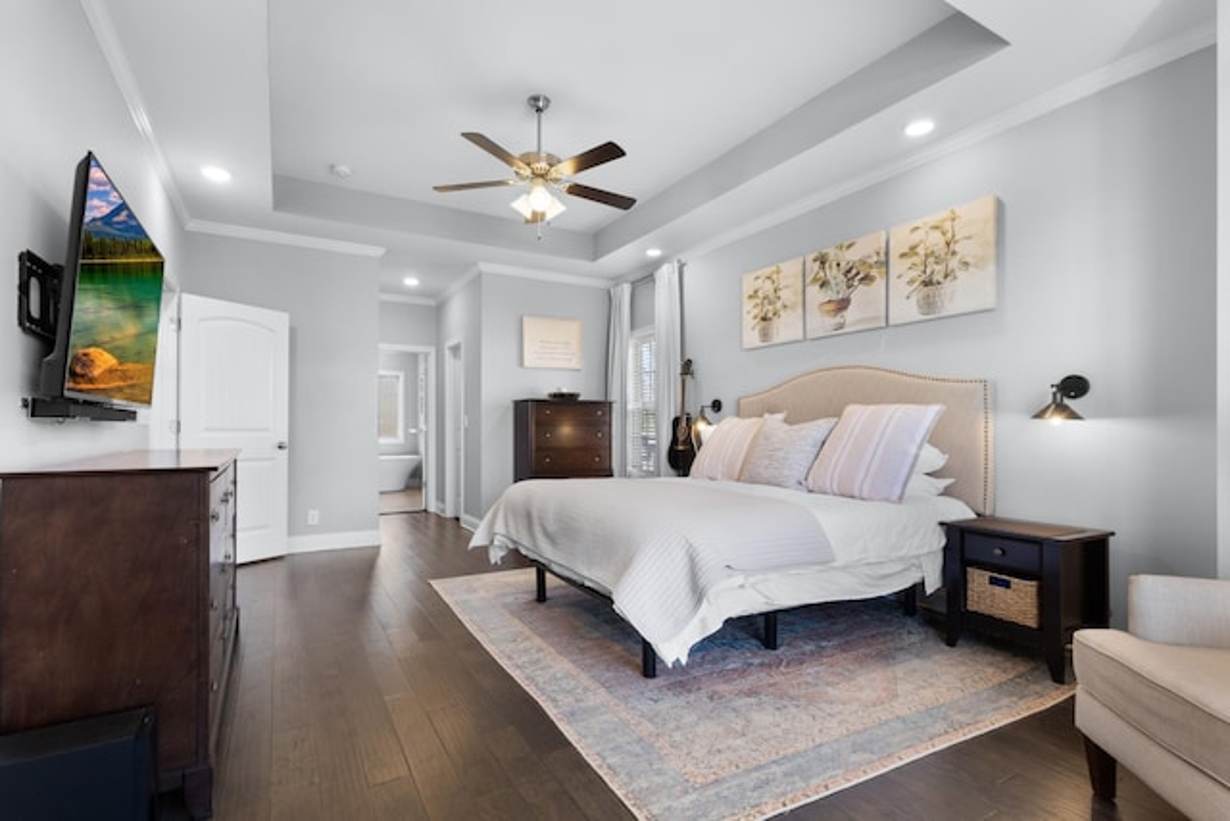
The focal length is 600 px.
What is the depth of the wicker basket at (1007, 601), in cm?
263.1
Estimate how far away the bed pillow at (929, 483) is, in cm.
321.9
